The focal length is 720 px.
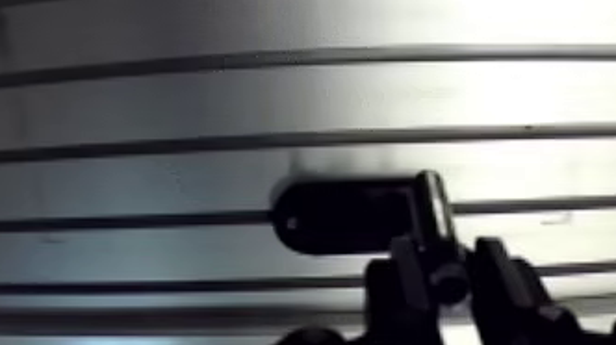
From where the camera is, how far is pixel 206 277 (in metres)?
0.461

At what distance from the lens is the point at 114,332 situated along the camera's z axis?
1.543 ft

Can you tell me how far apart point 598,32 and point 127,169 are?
29.6 cm

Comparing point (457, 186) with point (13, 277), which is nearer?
point (457, 186)

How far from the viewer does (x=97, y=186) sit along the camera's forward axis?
1.429 ft

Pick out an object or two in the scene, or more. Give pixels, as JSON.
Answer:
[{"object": "bolt", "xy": [433, 212]}]

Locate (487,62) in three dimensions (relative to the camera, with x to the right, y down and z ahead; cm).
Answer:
(10.3, -6.4, 39.9)

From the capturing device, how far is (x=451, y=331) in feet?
1.544

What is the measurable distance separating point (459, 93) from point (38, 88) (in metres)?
0.251

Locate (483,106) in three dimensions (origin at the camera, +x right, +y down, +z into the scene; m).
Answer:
(0.103, -0.039, 0.410)

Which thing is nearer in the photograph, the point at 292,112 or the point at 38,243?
the point at 292,112

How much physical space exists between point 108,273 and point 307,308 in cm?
13.6

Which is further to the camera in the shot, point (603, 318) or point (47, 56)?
point (603, 318)

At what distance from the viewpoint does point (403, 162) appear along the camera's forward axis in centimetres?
42.6

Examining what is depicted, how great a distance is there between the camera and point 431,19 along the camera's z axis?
0.389 metres

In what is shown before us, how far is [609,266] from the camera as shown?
0.459 meters

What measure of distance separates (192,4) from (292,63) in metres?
0.067

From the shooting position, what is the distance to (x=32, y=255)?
0.458 metres
